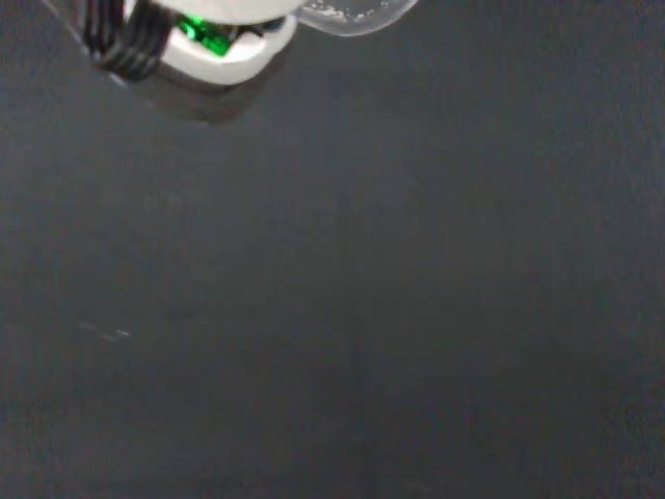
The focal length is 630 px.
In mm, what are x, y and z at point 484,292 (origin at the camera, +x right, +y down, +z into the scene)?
(69, 20, 296)

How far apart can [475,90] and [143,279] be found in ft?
0.696

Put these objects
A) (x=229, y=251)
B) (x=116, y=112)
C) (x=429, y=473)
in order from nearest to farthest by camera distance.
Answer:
(x=429, y=473), (x=229, y=251), (x=116, y=112)

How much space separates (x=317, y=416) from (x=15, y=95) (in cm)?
22.7

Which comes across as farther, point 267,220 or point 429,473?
point 267,220

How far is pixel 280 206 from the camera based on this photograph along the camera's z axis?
31.0 cm

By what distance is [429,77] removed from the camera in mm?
367

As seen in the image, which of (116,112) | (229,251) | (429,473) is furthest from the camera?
(116,112)

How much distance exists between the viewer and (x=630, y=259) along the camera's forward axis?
1.035 feet

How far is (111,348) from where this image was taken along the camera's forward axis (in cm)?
26.5

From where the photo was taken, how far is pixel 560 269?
0.308 metres

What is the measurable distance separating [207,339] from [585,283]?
0.179 m

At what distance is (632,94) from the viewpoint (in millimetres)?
377

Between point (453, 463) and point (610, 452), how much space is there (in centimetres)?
6.7

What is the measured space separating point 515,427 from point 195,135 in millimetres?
208

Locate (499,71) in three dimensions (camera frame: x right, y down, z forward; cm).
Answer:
(9.6, -10.6, 37.6)

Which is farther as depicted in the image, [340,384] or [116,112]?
[116,112]

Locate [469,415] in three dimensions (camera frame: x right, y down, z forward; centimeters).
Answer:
(5.6, 6.9, 26.5)

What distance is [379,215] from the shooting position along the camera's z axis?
0.311m

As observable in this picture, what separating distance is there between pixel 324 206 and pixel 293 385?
9.3 cm

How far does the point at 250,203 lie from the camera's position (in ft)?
1.016

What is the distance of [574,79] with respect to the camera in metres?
0.378
